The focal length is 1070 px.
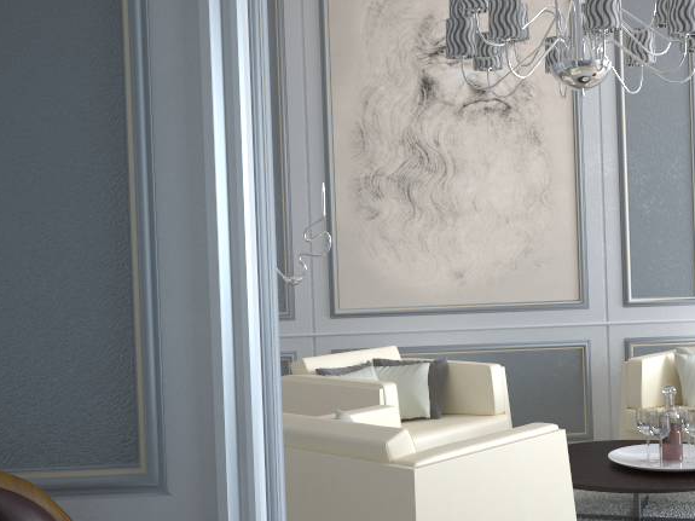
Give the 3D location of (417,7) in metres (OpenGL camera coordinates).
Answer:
(0.35, 1.26, -5.31)

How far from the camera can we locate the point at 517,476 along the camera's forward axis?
2.99 metres

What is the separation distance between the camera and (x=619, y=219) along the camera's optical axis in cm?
530

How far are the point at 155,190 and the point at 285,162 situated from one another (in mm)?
3646

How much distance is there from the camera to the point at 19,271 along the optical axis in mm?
1714

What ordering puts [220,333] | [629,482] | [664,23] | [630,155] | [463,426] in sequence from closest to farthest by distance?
[220,333], [629,482], [664,23], [463,426], [630,155]

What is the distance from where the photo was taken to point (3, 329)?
172 cm

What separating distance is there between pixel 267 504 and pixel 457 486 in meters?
1.12

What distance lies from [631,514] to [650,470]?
0.35m

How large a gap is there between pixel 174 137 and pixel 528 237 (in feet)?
12.5

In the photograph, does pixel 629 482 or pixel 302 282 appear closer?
pixel 629 482

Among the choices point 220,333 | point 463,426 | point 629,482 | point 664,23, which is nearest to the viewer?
point 220,333

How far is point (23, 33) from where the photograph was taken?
5.60 ft

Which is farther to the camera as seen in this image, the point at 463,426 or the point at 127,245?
the point at 463,426

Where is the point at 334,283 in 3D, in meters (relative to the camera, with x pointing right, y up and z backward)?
(-0.06, -0.11, -5.33)

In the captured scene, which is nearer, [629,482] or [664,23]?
[629,482]

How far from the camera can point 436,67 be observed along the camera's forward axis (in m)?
5.31

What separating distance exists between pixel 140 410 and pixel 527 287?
381 cm

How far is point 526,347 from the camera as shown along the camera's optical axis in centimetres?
531

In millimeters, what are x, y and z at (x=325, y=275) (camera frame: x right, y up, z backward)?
(-106, -72, -5346)

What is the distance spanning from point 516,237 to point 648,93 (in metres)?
0.98

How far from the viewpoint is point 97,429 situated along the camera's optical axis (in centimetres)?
172

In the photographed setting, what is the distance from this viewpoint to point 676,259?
5291mm
